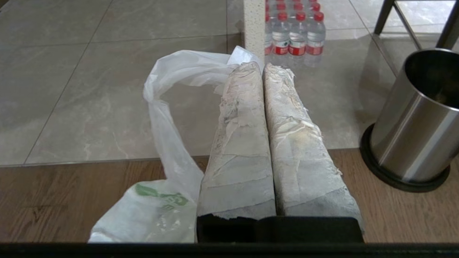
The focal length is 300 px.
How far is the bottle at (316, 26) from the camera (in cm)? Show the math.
True size ≈ 15.2 cm
Opposite edges: (314, 55), (318, 11)
Apparent size = √((318 - 314)² + (55 - 11)²) = 44 px
Distance = focal length · true size / apparent size = 300 · 15.2 / 44 = 103.6 cm
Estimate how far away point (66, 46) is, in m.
1.312
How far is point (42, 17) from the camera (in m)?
1.514
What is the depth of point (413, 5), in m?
1.429
